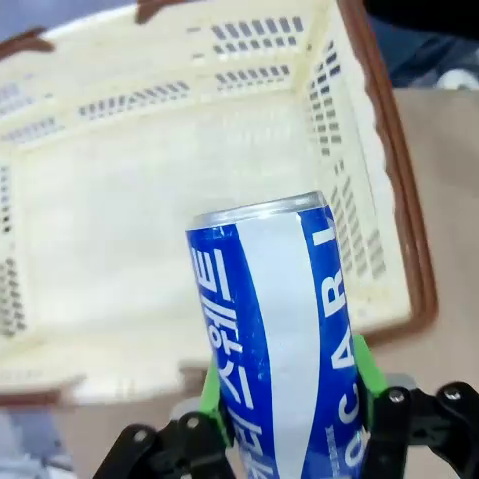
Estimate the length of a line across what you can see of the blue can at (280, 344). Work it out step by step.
Actual size ≈ 4.5 cm
Edge pixels: (213, 357), (350, 331)
Size in pixels = √((350 - 213)² + (357 - 331)²) = 139 px
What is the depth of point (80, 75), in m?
0.27
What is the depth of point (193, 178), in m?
0.39
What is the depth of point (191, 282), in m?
0.38
